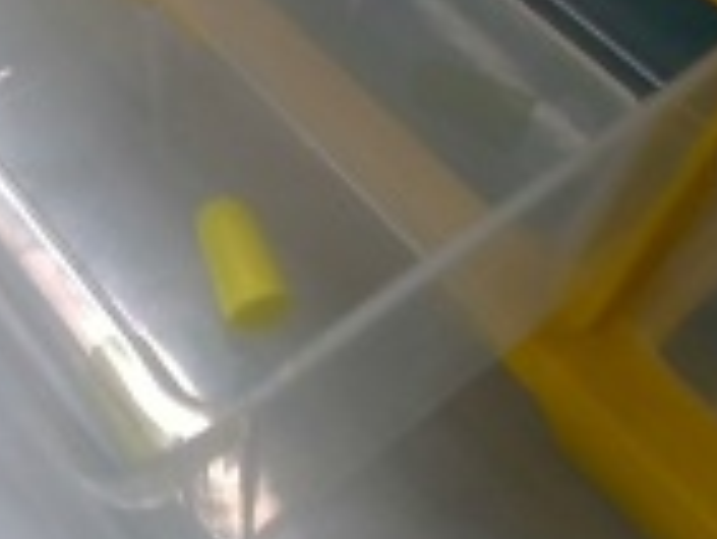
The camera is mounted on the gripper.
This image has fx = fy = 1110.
Give me the range from the camera to the spot at pixel (160,251).
A. 104.8 cm B. 49.7 cm C. 220.7 cm D. 23.6 cm
Answer:
D
Please report the distance between the lens and the spot at pixel (622,495).
A. 21.7 cm B. 14.0 cm
Answer:
A
How far apart are the spot at pixel (485,22) and the spot at pixel (511,460) in real space, point to point?
A. 15.9 cm B. 5.9 cm C. 9.7 cm D. 26.0 cm
Answer:
C
Can you measure the spot at pixel (43,180) to the spot at pixel (297,246)?
A. 3.0 cm B. 5.9 cm
Answer:
B
From the camera, how far is the spot at pixel (38,17)?
A. 26.1 cm B. 39.4 cm
Answer:
A
Is the spot at pixel (485,22) nearer to the point the photo was taken from than the spot at pixel (43,180)?
A. Yes B. No
Answer:
A
